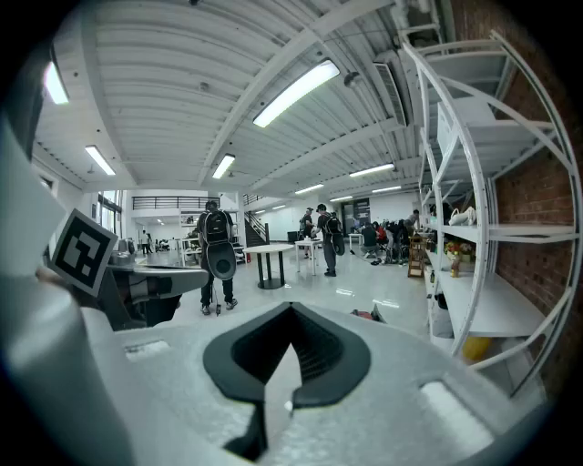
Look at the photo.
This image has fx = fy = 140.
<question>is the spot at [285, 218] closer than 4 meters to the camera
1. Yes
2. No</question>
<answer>2</answer>
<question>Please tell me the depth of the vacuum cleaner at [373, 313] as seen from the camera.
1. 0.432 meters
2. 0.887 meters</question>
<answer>2</answer>
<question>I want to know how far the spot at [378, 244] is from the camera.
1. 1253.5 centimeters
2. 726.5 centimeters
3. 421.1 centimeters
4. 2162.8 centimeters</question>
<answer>3</answer>
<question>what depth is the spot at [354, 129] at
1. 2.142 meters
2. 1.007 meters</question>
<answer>1</answer>
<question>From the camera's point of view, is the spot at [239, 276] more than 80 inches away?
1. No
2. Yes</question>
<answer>2</answer>
